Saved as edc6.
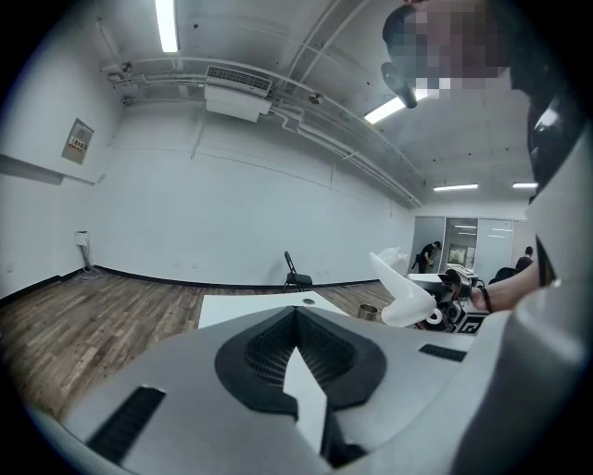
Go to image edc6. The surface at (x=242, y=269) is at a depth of 2.2 meters.
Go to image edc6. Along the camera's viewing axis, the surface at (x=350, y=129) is 2.2 meters out.
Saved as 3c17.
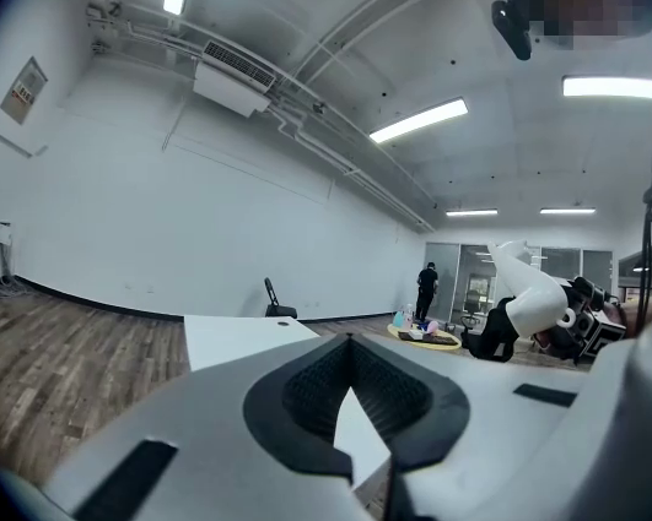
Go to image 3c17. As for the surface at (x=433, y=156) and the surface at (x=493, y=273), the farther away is the surface at (x=493, y=273).
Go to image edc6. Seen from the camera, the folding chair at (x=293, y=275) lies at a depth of 2.0 meters.
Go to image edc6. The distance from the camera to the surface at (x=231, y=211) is 2.1 meters.
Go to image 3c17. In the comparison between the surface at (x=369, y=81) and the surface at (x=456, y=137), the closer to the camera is the surface at (x=369, y=81).
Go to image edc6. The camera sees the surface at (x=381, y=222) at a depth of 3.6 meters.
